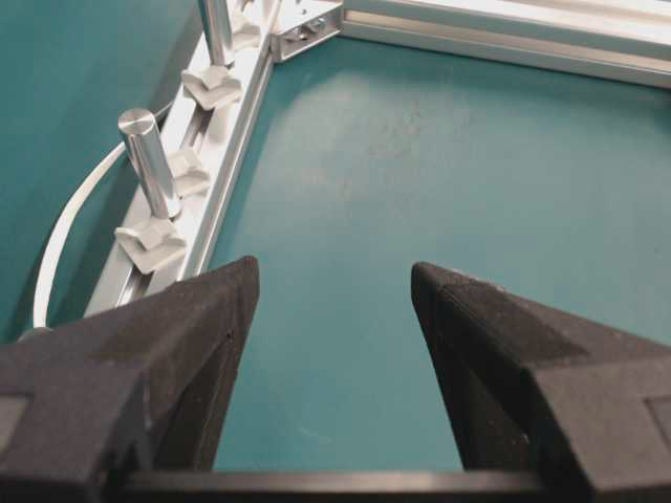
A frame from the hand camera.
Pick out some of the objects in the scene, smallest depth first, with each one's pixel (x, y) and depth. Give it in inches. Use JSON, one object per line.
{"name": "silver metal rod", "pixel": [138, 129], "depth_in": 8.6}
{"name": "white plastic clip", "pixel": [151, 244], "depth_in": 9.8}
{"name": "white plastic clip", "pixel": [191, 177], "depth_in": 10.5}
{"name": "white cable", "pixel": [52, 252], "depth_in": 11.0}
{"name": "silver metal rod", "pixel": [216, 21], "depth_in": 11.0}
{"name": "white plastic clip", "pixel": [213, 87], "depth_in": 11.4}
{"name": "aluminum extrusion rail", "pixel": [245, 39], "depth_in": 12.1}
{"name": "white plastic clip", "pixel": [245, 34], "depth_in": 12.2}
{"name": "metal corner bracket", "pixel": [629, 41], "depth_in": 12.8}

